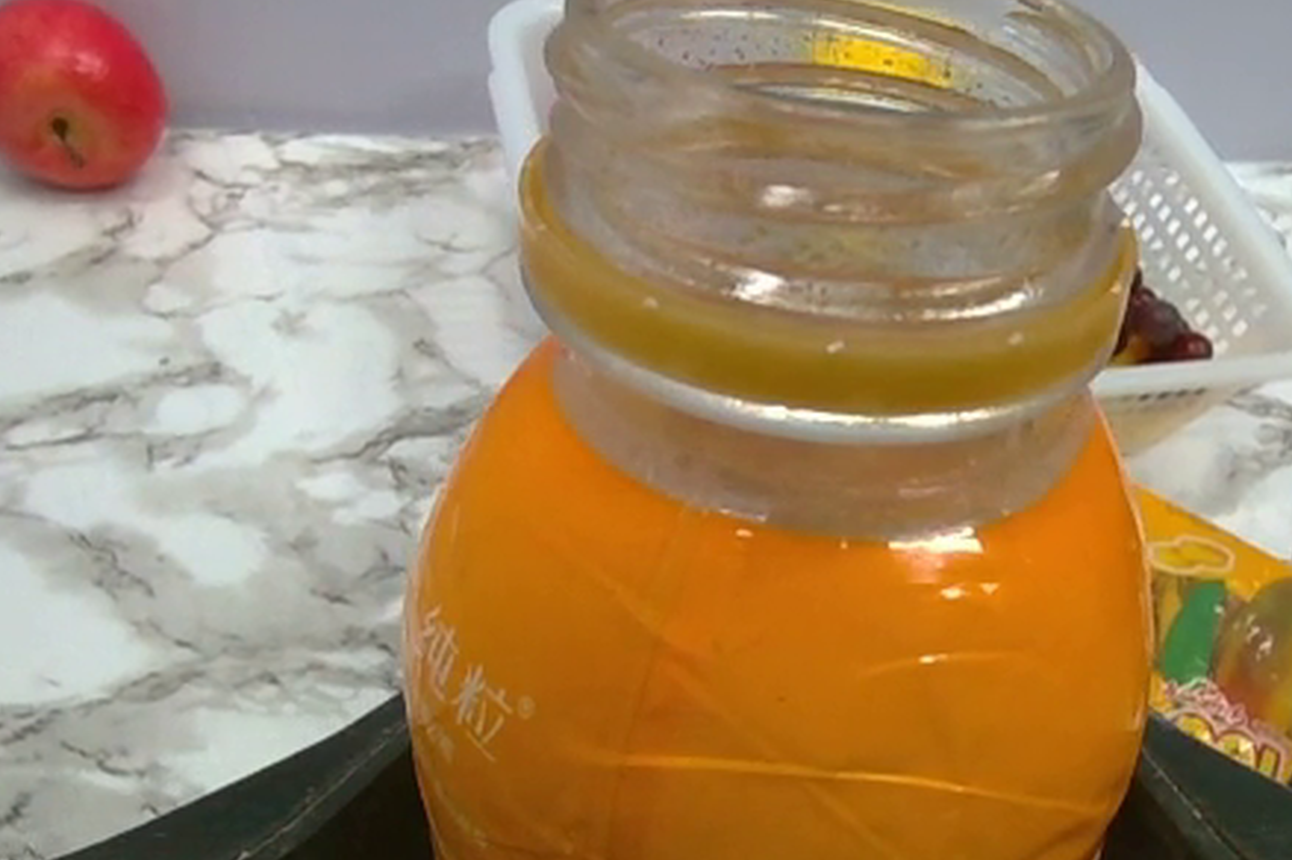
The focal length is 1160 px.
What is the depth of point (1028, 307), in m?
0.072
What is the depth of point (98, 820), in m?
0.381
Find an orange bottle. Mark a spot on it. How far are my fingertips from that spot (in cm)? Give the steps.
Where the fingertips would meet: at (770, 672), depth ≈ 14.9 cm
Orange bottle: at (787, 693), depth ≈ 7.4 cm
Ahead = object depth − fingertip depth = 7.4 − 14.9 = -7.5 cm
Right of the fingertips ≈ 0.4 cm
Down from the fingertips ≈ -0.8 cm
Total distance = √(ahead² + right² + down²) = √((-7.5)² + 0.4² + (-0.8)²) = 7.6 cm
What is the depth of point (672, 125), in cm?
6.2
